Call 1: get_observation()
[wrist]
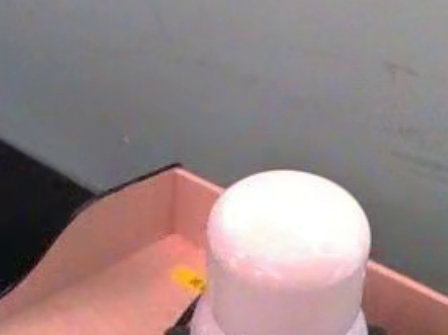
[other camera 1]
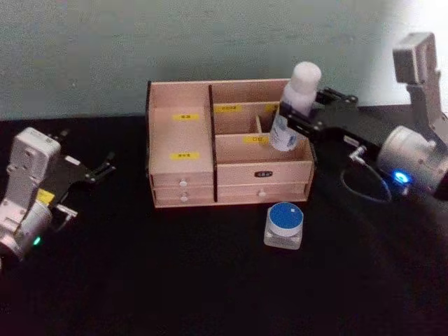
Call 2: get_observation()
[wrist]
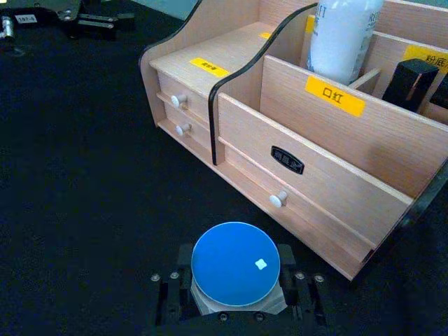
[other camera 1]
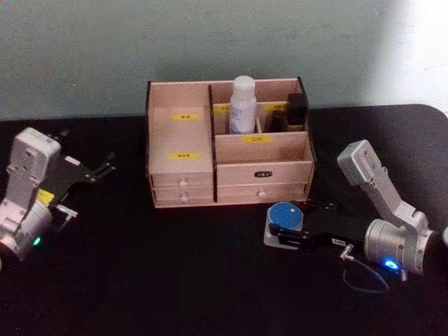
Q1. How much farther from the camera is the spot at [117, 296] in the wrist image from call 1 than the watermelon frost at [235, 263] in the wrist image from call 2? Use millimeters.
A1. 249 millimetres

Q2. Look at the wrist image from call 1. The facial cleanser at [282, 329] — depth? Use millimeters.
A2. 123 millimetres

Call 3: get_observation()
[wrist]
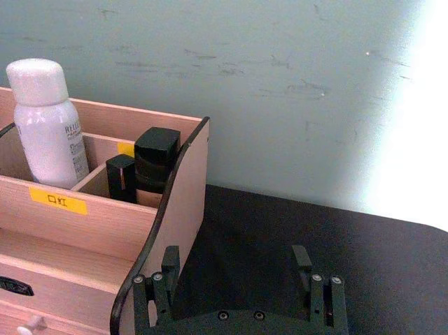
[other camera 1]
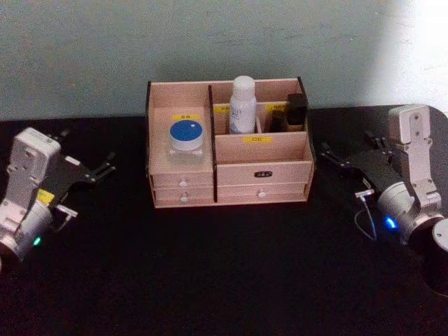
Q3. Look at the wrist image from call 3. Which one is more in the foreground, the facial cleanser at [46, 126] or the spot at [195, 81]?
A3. The facial cleanser at [46, 126]

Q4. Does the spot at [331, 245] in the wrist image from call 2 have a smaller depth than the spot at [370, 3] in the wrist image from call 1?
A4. Yes

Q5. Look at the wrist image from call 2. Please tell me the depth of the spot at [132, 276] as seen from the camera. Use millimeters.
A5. 220 millimetres

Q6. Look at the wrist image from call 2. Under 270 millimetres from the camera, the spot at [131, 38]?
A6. No

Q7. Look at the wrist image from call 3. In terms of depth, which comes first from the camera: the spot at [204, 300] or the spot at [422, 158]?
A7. The spot at [204, 300]

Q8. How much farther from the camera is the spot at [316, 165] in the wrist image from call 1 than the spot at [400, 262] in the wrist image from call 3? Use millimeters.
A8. 175 millimetres

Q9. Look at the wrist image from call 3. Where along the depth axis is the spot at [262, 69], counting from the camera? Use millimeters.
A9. 338 millimetres

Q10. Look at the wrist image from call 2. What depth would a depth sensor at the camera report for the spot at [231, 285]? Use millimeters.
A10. 155 millimetres

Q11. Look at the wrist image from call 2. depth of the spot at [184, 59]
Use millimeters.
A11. 295 millimetres

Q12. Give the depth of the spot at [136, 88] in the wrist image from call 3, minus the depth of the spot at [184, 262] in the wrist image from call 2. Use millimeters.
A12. 217 millimetres

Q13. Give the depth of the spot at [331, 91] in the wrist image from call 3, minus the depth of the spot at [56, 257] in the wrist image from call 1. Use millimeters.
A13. -68 millimetres

